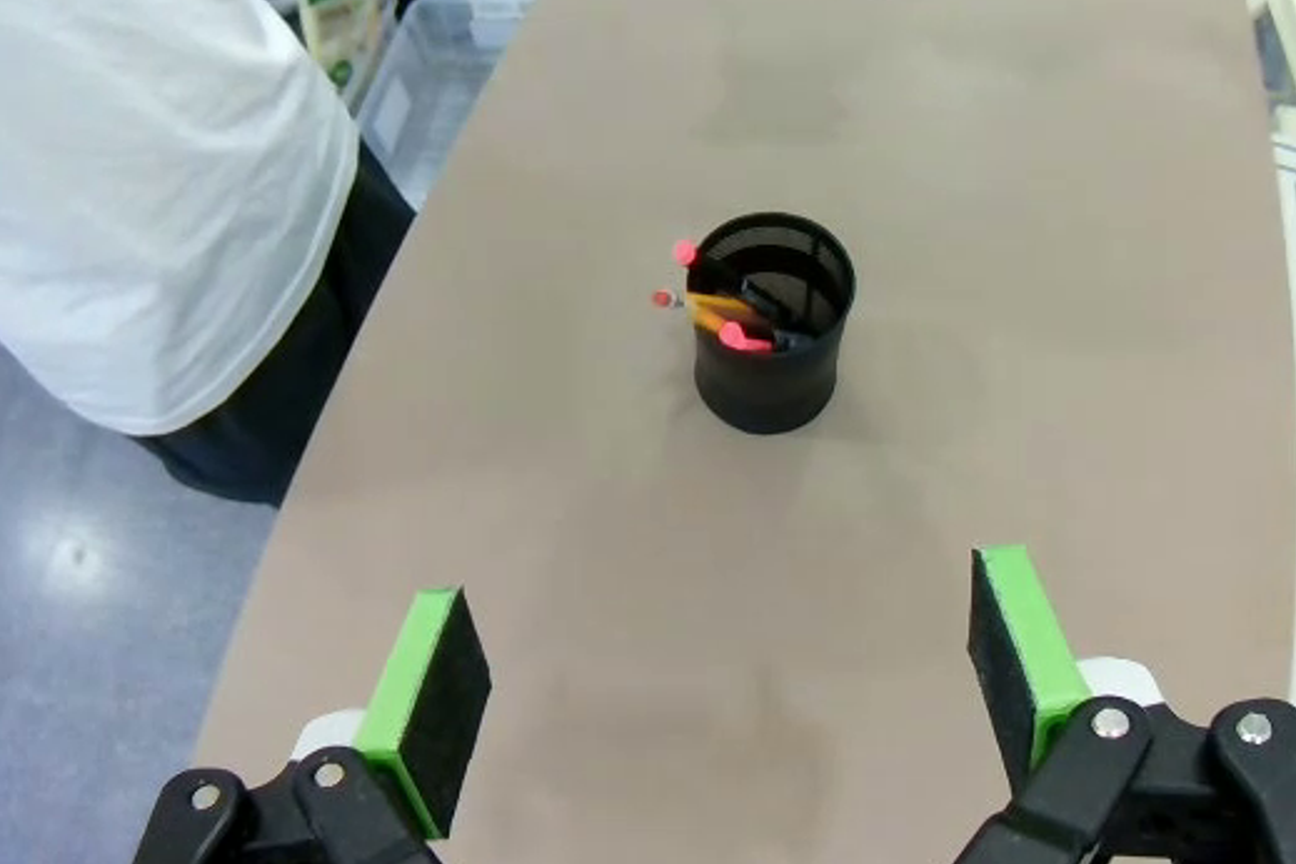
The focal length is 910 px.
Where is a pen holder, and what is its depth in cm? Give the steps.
Location: (792, 268)
Edges: (771, 213), (771, 433)
Apparent span = 433 - 213 = 220 px
Physical span ≈ 12.1 cm
Distance from the camera = focal length * physical span / apparent span = 910 * 12.1 / 220 = 50.0 cm
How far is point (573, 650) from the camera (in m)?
0.453
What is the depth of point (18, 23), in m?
0.371
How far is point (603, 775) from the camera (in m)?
0.423
